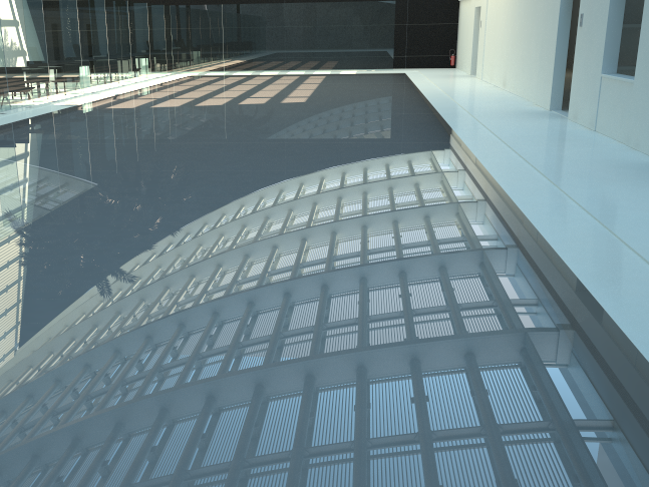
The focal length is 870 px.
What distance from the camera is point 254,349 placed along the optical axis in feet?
15.9

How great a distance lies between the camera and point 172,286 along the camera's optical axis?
6091mm

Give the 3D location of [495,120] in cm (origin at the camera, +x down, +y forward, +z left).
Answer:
(-220, 1684, -311)

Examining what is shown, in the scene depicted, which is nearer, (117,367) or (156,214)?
(117,367)

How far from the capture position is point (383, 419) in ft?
12.9

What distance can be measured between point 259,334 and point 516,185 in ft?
18.6

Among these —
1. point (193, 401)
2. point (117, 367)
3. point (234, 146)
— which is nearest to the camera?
point (193, 401)

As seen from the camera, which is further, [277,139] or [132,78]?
[132,78]

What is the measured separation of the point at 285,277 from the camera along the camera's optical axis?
20.8 ft

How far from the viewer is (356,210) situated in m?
8.74

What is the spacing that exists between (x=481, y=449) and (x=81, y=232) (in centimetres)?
508

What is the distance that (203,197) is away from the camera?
9.46m

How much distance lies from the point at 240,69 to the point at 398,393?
3486cm

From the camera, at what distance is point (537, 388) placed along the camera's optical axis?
433 cm

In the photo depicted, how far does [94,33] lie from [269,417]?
25.0m

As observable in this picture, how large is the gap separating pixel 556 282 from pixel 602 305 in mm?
570

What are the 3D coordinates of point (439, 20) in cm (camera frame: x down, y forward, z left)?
(-912, 3850, -471)

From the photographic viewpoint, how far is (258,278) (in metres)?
6.31

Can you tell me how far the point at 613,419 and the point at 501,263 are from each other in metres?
2.83

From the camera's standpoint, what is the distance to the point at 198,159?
1234 cm

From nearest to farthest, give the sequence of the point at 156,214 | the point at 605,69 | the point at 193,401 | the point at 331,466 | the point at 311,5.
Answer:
the point at 331,466 < the point at 193,401 < the point at 156,214 < the point at 605,69 < the point at 311,5

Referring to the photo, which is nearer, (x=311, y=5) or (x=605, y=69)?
(x=605, y=69)

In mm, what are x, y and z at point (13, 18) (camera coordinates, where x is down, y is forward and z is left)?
(-5178, 20675, 7211)
